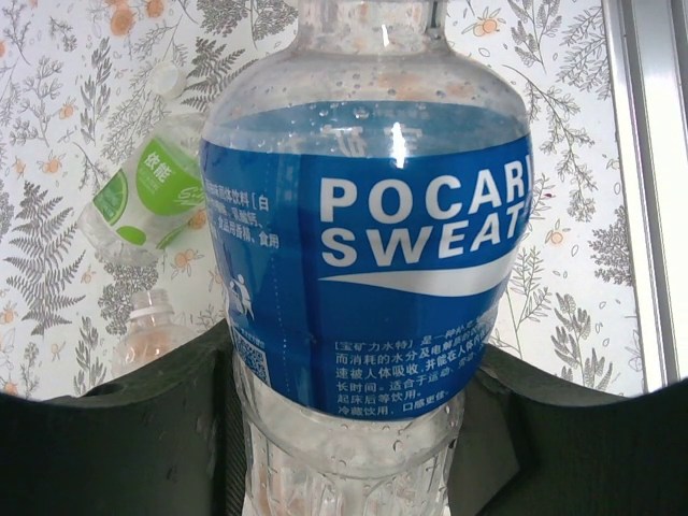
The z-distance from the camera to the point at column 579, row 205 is 292mm.
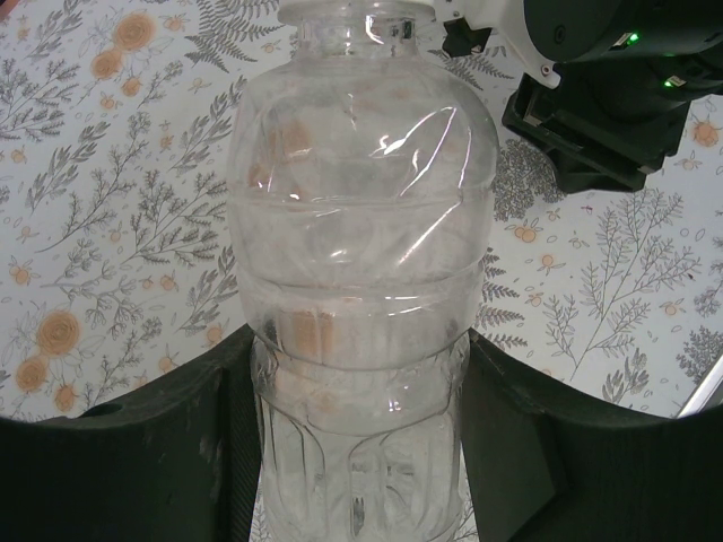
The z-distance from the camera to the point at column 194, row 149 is 399mm.
